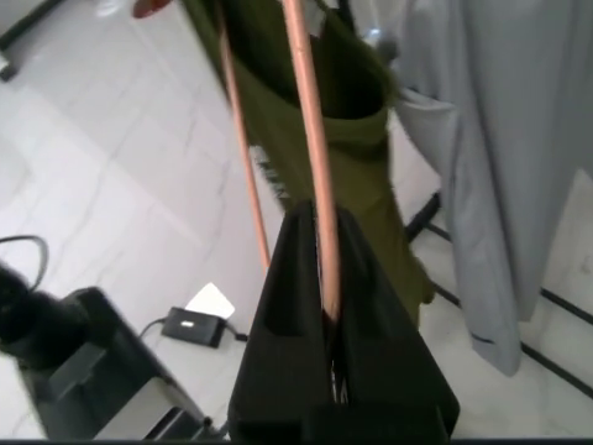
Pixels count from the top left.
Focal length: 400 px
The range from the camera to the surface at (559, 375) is 0.91 m.
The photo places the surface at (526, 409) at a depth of 0.90 m.
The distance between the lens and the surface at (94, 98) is 2.39 m.
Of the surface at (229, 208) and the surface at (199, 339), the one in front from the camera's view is the surface at (199, 339).
